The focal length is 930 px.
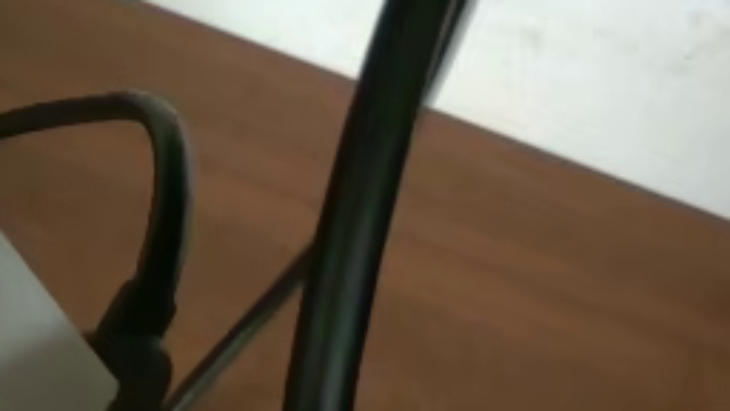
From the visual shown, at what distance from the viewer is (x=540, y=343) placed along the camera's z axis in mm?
595

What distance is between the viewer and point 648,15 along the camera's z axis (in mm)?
551

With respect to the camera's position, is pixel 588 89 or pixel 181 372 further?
pixel 588 89

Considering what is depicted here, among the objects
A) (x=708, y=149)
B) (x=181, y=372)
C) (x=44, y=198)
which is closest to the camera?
(x=181, y=372)

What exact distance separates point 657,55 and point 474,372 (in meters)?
0.224

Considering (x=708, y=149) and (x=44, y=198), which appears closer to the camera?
(x=44, y=198)

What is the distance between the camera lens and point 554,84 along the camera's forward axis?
24.41 inches

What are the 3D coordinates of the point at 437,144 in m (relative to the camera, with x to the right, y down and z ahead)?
(0.051, -0.044, 0.662)

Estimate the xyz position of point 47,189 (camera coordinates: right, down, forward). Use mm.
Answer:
(-205, -10, 586)

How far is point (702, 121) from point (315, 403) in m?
0.579

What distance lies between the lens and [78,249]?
1.867ft

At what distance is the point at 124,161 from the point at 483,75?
0.250 m

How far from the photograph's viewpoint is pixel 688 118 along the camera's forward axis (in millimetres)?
608

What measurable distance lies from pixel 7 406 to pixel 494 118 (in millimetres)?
601

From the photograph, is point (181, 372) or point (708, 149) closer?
point (181, 372)

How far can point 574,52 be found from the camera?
59.3cm

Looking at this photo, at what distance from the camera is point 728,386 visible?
1.983 ft

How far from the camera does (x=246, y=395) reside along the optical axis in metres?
0.542

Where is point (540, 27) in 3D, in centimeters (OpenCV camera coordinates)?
(10.9, -11.2, 58.3)

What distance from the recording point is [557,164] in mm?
672

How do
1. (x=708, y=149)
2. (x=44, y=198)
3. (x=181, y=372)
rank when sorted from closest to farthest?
(x=181, y=372) → (x=44, y=198) → (x=708, y=149)

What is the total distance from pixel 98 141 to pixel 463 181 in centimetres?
25.1

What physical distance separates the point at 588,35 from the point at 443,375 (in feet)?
0.746
